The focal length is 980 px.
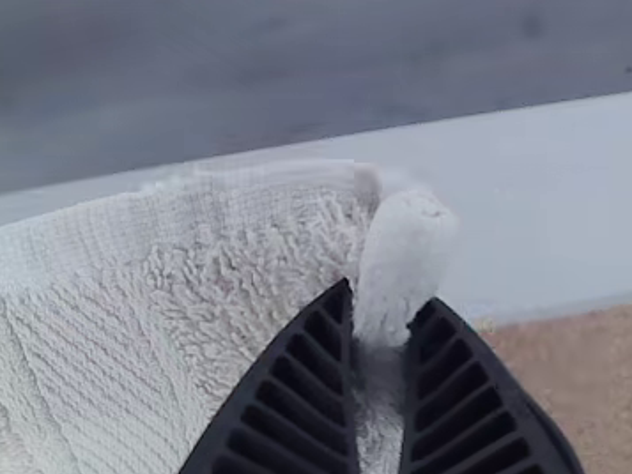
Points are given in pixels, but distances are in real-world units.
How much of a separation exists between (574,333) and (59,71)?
21.39 inches

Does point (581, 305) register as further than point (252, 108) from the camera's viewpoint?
No

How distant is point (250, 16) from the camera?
2.146ft

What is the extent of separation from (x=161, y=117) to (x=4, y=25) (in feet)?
0.546

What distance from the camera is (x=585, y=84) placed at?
0.763 meters

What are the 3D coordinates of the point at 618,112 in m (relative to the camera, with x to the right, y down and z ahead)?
(0.080, -0.033, 0.248)

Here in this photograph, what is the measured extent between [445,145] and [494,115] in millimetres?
16

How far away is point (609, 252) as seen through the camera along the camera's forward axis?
9.21 inches

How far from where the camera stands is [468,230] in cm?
24.2

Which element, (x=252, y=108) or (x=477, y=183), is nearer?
(x=477, y=183)

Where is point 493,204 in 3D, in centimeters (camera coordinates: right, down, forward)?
(4.4, -0.8, 24.4)

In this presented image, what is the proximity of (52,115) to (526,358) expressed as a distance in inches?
23.02

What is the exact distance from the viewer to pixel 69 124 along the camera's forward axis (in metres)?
0.750

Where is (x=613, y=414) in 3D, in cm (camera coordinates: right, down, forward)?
(6.9, 4.3, 21.8)

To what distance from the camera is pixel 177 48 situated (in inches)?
26.67

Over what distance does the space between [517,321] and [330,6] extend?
0.457 metres

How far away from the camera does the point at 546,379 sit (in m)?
0.223

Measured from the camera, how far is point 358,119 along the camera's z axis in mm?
784

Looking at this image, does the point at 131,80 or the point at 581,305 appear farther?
the point at 131,80

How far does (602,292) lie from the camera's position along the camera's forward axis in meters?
0.230

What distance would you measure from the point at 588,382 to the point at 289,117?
0.572 meters
